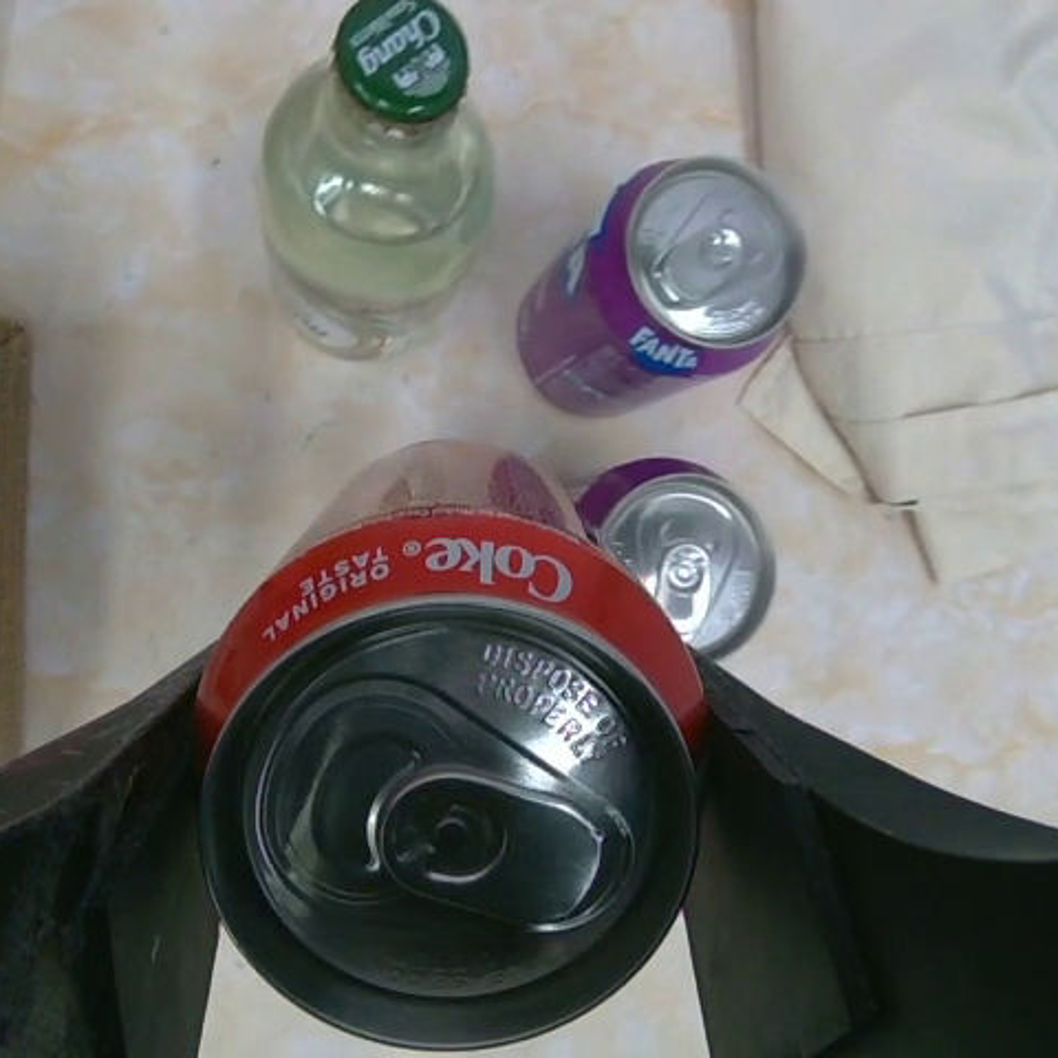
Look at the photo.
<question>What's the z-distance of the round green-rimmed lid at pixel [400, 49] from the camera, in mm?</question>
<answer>168 mm</answer>
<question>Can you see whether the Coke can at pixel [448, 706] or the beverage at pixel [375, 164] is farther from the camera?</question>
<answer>the beverage</answer>
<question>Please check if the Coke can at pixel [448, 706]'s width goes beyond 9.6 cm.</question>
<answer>no</answer>
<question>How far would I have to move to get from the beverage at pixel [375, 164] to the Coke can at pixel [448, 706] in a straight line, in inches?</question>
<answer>5.6 in</answer>
